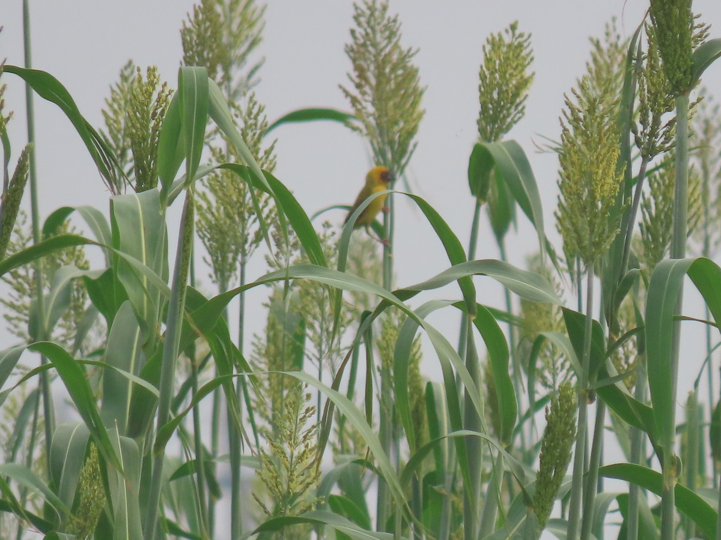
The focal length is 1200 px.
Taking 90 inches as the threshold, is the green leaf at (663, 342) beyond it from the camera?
No.
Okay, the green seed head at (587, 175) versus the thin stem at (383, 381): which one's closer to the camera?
The green seed head.
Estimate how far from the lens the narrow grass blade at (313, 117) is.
249.7 centimeters.
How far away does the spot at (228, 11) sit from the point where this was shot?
273.2 centimeters.
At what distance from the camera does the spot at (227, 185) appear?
236.4 centimeters.
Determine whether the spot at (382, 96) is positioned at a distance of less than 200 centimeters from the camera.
No.
